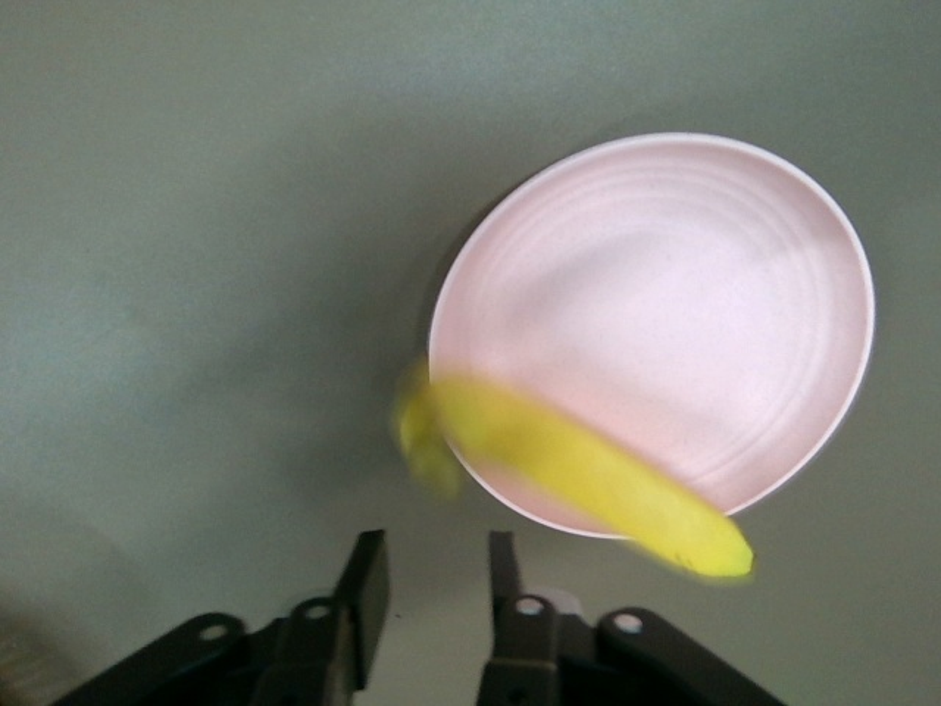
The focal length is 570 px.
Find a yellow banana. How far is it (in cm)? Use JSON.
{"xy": [494, 425], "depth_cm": 21.0}
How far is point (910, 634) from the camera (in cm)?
35.9
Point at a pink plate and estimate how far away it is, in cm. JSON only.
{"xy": [671, 286], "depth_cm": 26.4}
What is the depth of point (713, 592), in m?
0.34
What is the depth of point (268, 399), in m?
0.29
